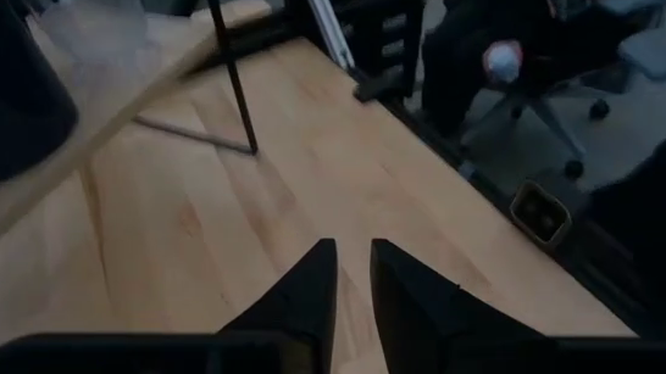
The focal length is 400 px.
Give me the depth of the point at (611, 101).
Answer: It's roughly 166.7 centimetres from the lens.
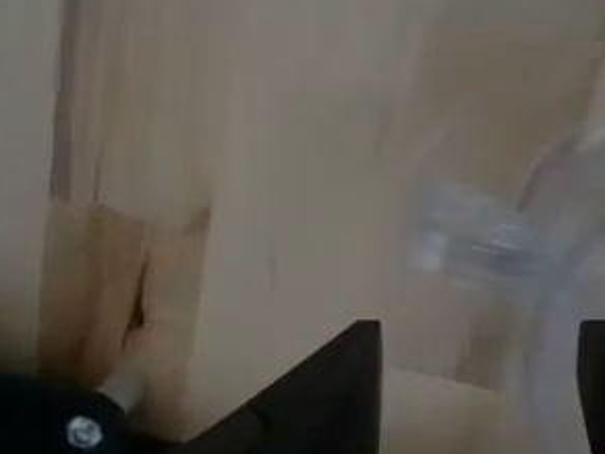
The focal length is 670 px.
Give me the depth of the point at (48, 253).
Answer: It's roughly 20.2 centimetres from the lens.
